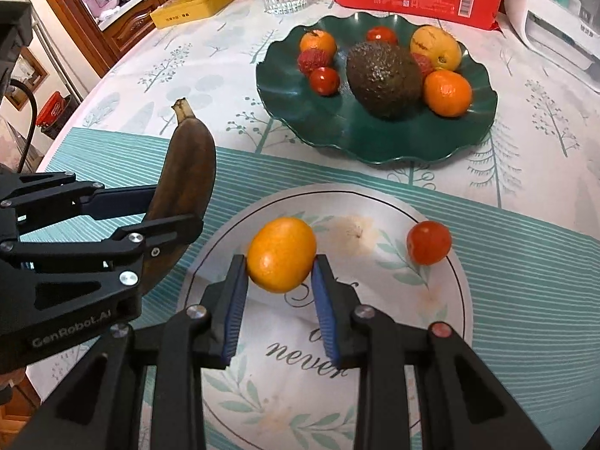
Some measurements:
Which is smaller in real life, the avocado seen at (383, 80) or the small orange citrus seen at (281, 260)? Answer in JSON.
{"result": "small orange citrus"}

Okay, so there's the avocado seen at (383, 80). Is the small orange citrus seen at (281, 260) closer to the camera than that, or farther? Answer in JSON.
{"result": "closer"}

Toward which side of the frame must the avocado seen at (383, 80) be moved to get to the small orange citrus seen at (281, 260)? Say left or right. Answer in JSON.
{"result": "left"}

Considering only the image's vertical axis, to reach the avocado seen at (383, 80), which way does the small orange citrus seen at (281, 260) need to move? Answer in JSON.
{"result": "up"}

